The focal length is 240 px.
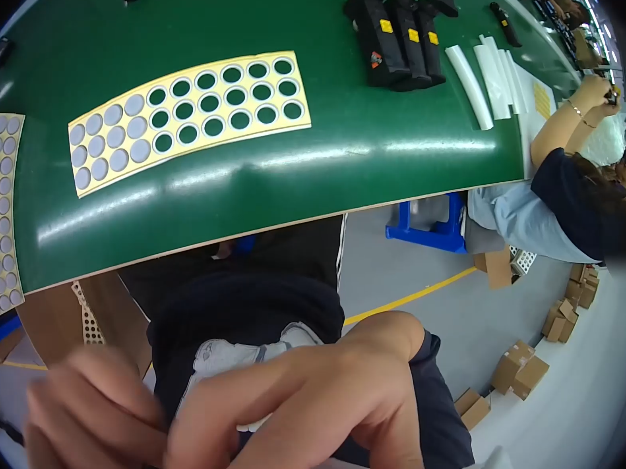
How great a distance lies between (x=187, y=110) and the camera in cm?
22.8

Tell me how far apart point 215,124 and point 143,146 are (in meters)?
0.09

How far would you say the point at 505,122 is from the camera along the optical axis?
14.86 inches

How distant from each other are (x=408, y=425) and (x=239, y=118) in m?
0.30

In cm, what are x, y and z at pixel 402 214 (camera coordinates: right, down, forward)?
(40.7, -9.3, 105.0)

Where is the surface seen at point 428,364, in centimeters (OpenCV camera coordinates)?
(15.2, 16.9, 26.0)

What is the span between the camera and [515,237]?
0.54m

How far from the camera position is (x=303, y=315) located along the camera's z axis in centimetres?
39.2

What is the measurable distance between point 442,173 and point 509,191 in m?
0.36

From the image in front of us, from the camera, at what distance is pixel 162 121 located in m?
0.22

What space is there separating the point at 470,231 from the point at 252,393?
0.87 meters

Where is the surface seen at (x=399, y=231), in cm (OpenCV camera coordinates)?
(40.8, -1.6, 110.0)

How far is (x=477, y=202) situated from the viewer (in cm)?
62.0

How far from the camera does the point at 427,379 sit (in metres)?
0.24

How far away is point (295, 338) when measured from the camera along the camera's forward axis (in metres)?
0.29

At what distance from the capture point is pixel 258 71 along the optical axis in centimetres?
23.9

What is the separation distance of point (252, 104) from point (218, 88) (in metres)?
0.05
